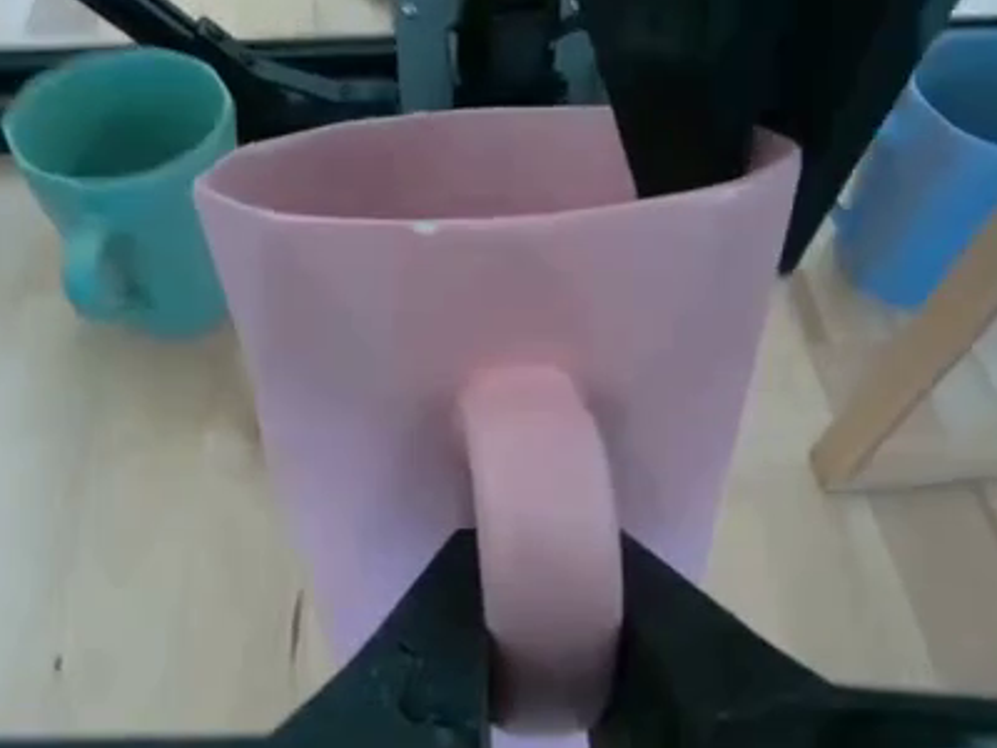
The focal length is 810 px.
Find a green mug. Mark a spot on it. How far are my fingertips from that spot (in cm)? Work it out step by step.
Where the fingertips would meet: pixel (512, 579), depth ≈ 10.9 cm
Green mug: pixel (120, 118), depth ≈ 36.1 cm
Ahead = object depth − fingertip depth = 36.1 − 10.9 = 25.2 cm
Right of the fingertips ≈ -15.1 cm
Down from the fingertips ≈ -16.4 cm
Distance = √(ahead² + right² + down²) = √(25.2² + (-15.1)² + (-16.4)²) = 33.6 cm
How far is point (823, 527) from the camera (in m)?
0.33
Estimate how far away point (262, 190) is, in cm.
14.2
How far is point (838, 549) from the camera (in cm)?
32.5
